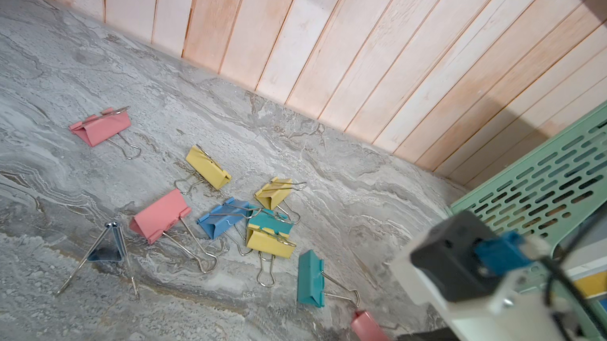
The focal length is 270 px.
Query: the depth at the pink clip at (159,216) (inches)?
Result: Estimated at 9.3 in.
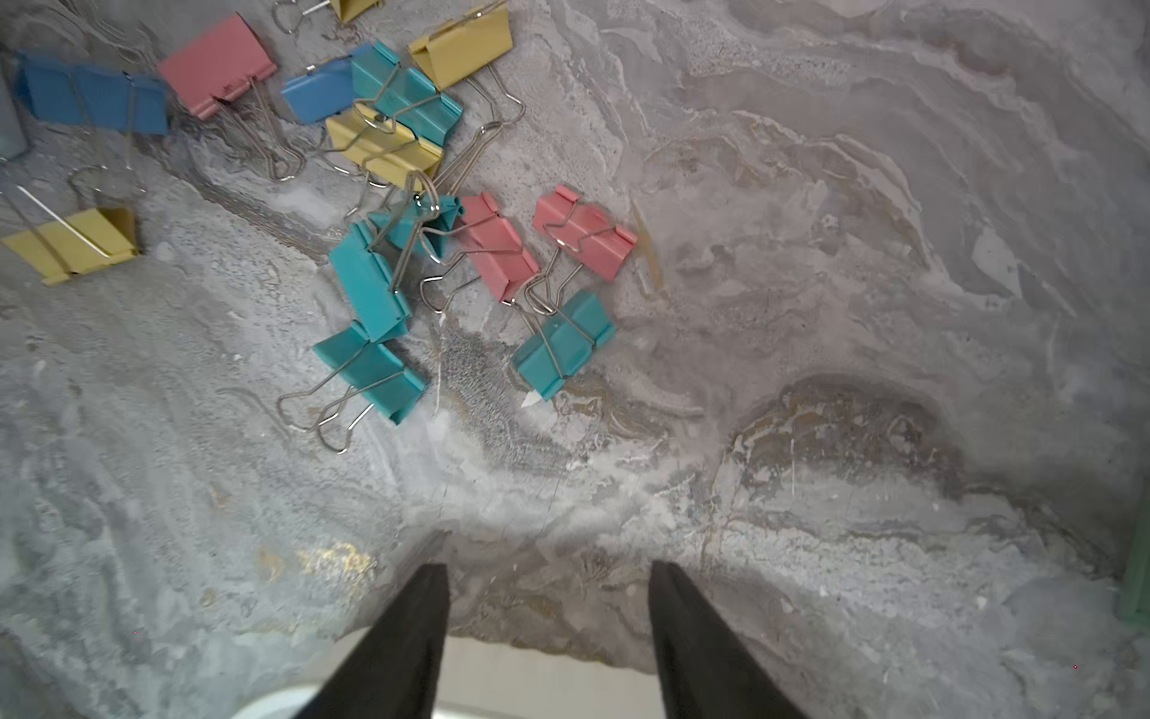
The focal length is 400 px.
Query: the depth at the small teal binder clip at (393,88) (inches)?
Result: Estimated at 8.1 in.
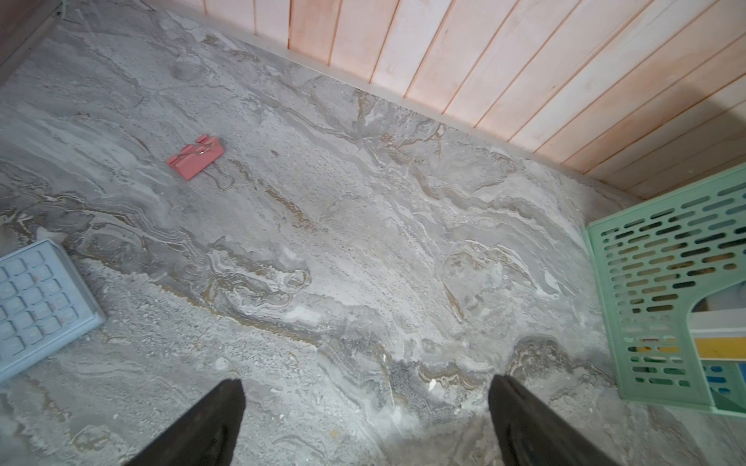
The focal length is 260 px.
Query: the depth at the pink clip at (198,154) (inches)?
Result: Estimated at 10.3 in.
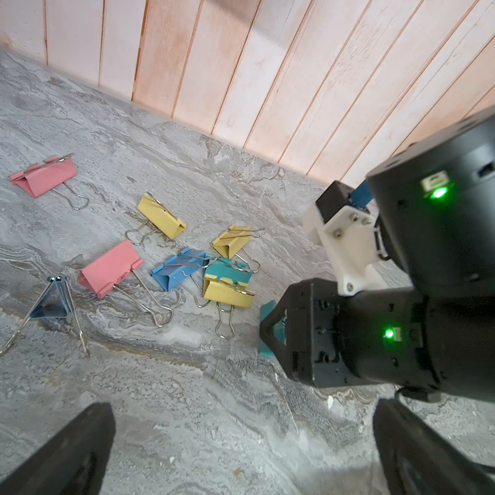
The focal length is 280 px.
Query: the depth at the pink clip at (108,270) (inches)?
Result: Estimated at 9.1 in.
